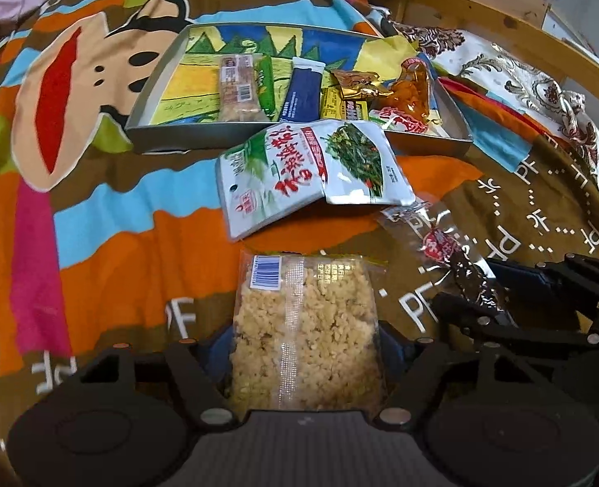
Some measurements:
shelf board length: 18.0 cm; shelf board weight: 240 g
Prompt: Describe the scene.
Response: A black gripper is around a clear package of pale, crumbly food above a colorful cloth with a cartoon face and letters. Beyond it lie a white and green packet and a shallow box holding several small wrapped items. A clear wrapper with dark contents lies to the right.

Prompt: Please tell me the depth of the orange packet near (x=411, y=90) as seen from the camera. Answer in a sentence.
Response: Along the camera's viewing axis, the orange packet near (x=411, y=90) is 12.4 in out.

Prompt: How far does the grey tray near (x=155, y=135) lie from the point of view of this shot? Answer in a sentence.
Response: The picture puts the grey tray near (x=155, y=135) at a depth of 10.1 in.

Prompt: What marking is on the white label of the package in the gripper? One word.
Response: Barcode

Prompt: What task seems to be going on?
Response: Picking up packaged snacks

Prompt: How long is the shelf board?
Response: 18.0 cm

